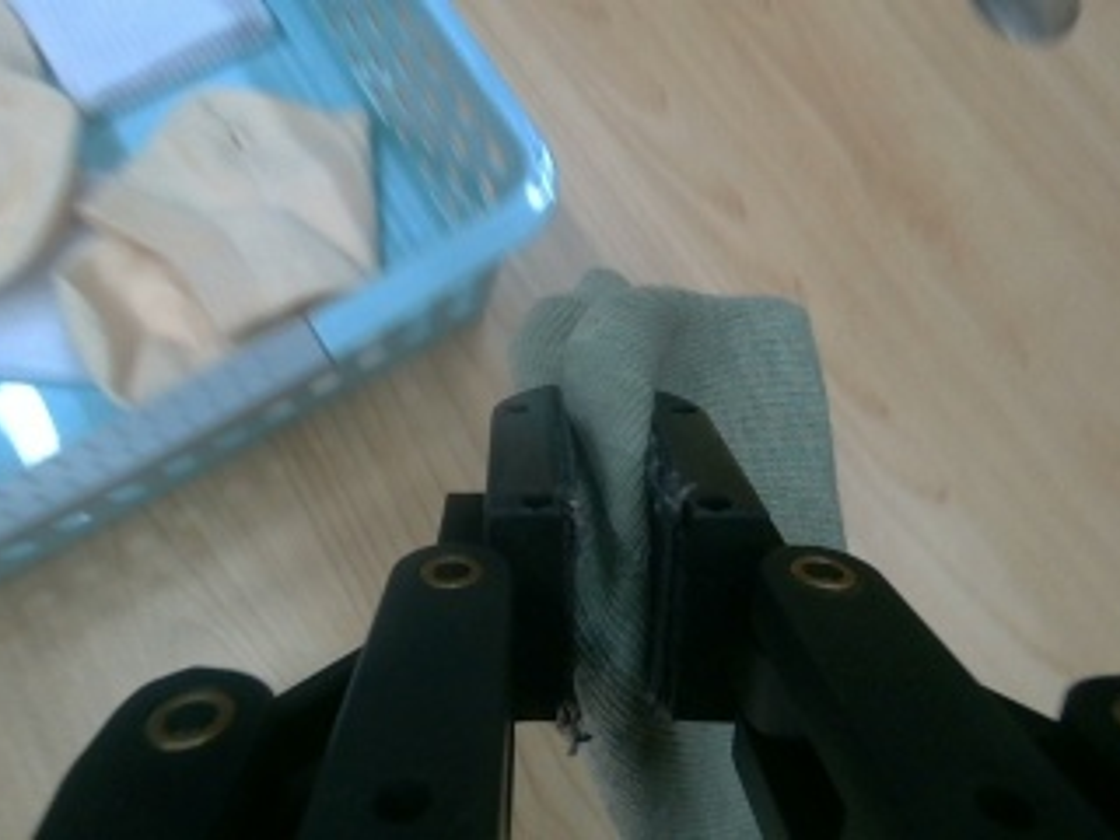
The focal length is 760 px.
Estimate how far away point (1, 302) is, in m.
0.220
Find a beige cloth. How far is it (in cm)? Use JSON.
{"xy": [232, 218], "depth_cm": 23.3}
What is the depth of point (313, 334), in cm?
15.6
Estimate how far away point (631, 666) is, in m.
0.086
